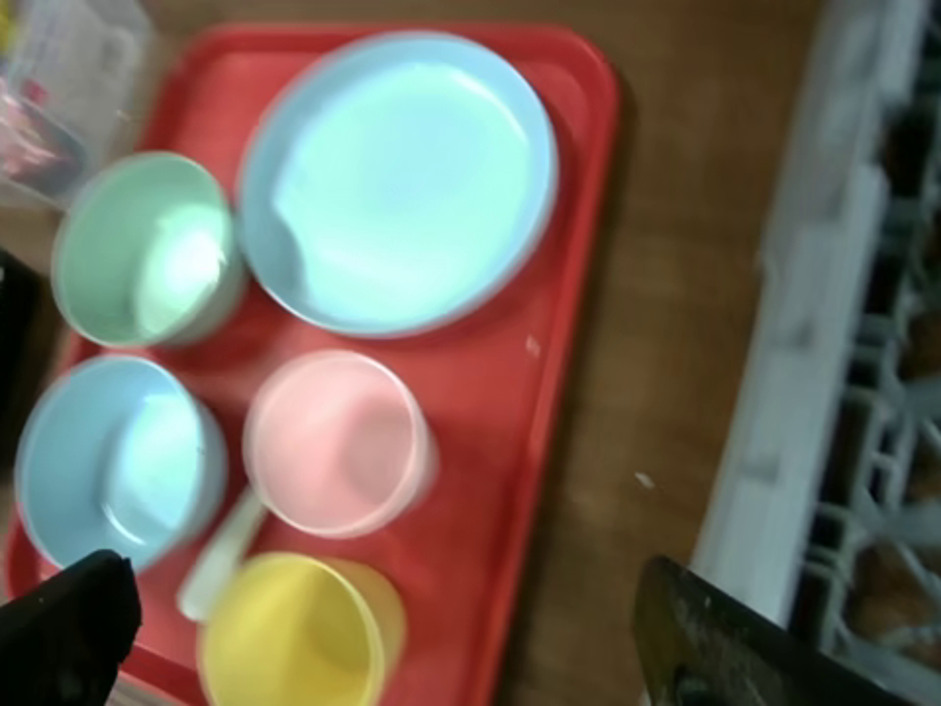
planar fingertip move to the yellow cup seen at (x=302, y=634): Left 0.039 meters and down 0.192 meters.
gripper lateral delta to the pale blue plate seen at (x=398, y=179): Right 0.010 meters.
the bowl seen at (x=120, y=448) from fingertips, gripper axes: Left 0.160 meters, down 0.145 meters and forward 0.258 meters.
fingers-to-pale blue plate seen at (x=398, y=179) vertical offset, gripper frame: Up 0.007 meters.
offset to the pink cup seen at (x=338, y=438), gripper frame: Left 0.018 meters, down 0.075 meters and forward 0.159 meters.
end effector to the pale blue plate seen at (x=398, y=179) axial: 0.314 meters.
